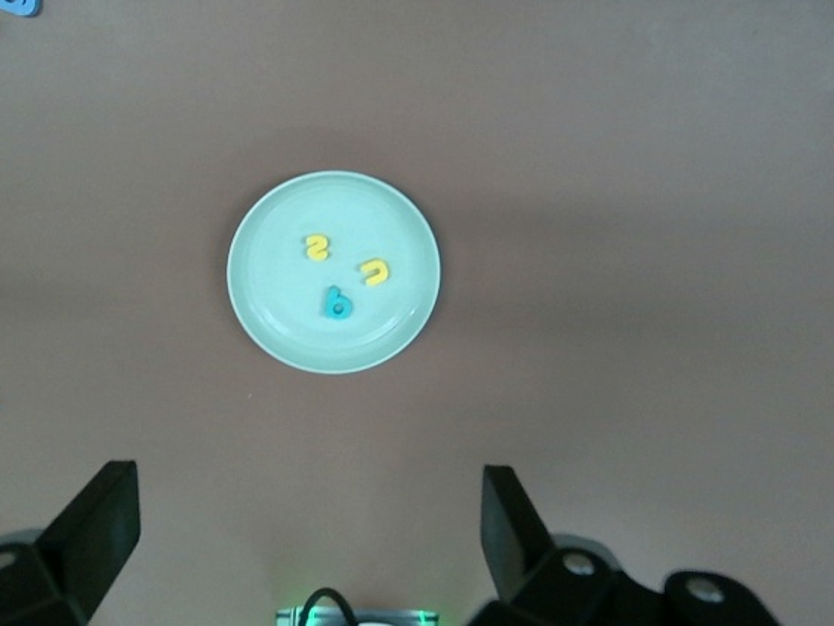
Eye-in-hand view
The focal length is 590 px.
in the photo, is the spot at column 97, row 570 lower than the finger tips yes
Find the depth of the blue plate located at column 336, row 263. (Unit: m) 0.561 m
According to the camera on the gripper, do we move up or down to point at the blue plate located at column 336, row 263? up
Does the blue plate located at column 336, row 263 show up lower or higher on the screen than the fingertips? higher
